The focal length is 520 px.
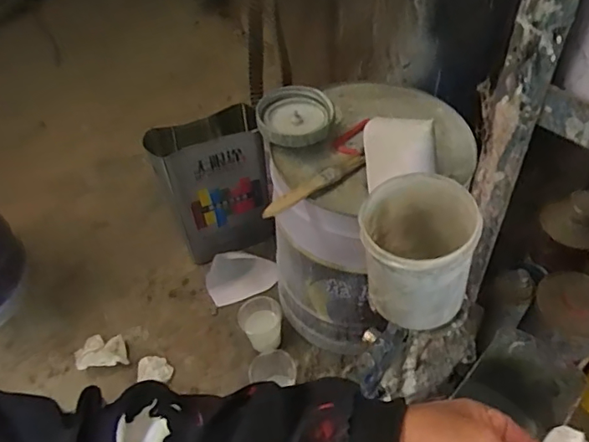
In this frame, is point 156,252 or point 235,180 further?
point 156,252

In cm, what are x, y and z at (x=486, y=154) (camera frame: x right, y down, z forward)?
(17.9, -6.2, 48.7)

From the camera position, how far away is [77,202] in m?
1.103

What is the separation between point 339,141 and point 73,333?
57.2cm

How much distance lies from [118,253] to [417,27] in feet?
2.250

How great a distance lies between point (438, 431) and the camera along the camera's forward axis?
0.332m

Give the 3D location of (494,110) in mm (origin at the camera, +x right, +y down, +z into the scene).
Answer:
(174, -97, 455)

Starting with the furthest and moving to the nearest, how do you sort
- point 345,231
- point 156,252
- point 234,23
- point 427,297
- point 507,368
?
point 234,23
point 156,252
point 507,368
point 345,231
point 427,297

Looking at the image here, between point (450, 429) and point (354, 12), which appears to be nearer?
point (450, 429)

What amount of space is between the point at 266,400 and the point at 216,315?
0.561 metres

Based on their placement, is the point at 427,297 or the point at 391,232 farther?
the point at 391,232

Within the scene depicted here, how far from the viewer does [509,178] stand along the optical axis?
0.486 meters

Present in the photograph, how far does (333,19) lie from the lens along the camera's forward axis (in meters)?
0.835

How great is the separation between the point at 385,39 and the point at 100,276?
669mm

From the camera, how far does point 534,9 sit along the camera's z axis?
375mm

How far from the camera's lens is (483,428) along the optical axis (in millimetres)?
330

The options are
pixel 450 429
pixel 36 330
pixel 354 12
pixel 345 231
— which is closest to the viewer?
pixel 450 429

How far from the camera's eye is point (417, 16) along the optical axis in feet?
2.411

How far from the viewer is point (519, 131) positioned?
446mm

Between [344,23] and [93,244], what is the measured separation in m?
0.636

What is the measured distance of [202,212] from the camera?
2.970 feet

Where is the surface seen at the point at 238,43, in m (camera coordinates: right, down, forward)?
(-0.170, -0.536, 1.576)

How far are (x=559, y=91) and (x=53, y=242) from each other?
947 millimetres
